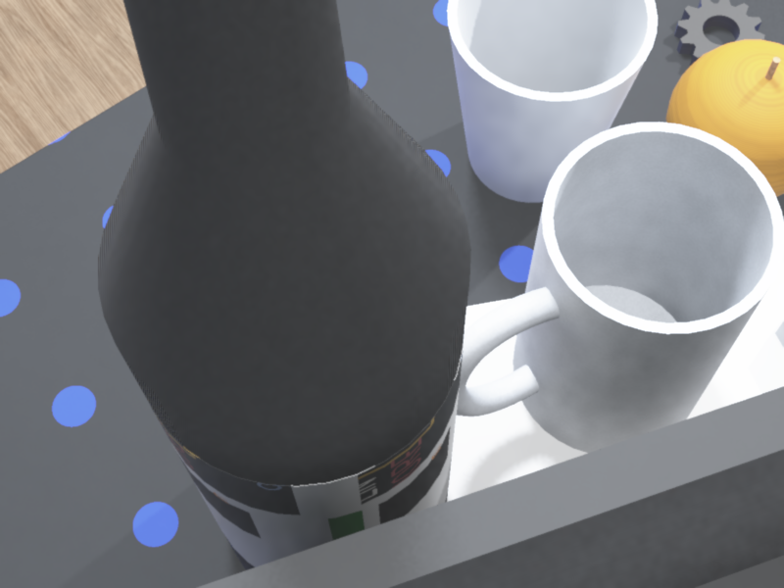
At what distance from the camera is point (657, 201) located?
14.97 inches

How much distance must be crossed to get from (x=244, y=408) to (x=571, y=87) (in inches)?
11.00

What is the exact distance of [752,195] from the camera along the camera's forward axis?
0.343 m

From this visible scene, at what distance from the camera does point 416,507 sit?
0.315 meters

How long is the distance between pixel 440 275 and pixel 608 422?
0.177 metres

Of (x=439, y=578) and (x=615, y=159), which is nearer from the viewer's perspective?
(x=439, y=578)

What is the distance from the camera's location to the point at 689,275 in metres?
0.404

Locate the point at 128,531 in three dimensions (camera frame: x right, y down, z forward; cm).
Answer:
(-9.0, 8.2, 40.7)

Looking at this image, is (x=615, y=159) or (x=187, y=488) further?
(x=187, y=488)

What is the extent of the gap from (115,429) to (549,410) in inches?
6.06

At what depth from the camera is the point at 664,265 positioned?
41.1 centimetres

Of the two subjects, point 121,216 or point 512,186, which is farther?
point 512,186

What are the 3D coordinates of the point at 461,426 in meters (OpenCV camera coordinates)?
(0.024, 0.047, 0.420)

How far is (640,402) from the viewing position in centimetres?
36.6

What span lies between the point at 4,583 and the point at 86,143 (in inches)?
6.90

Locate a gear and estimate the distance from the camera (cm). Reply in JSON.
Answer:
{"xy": [713, 18], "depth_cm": 49.0}

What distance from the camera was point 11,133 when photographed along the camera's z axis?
138.5 centimetres

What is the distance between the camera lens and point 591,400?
37.3 centimetres

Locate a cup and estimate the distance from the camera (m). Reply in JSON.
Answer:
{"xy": [542, 61], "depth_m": 0.458}
